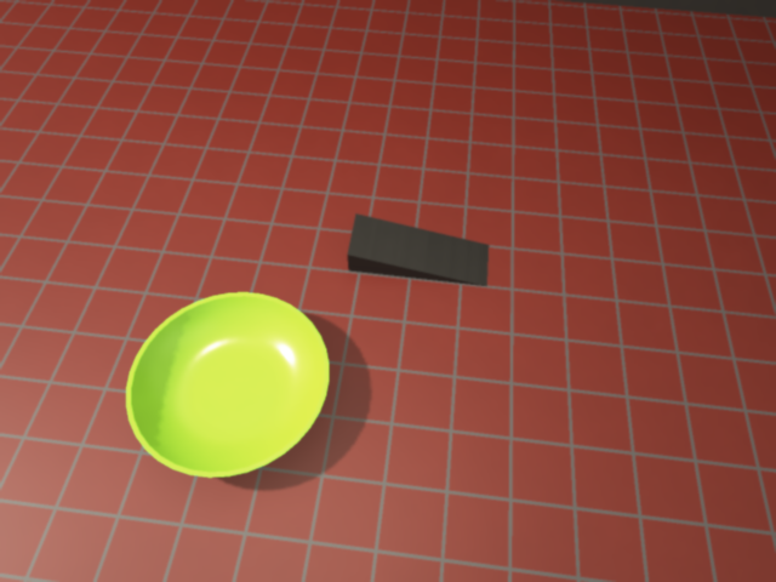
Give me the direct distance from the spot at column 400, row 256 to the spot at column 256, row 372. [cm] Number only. 15.1
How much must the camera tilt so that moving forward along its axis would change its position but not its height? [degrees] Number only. 57
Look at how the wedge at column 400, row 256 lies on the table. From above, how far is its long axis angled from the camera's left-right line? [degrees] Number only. 7
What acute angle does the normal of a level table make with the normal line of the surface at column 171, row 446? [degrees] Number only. 43
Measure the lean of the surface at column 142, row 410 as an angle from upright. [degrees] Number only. 39
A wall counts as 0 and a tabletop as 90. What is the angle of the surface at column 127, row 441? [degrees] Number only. 90
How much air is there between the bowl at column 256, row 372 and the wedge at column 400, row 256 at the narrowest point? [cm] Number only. 6.6
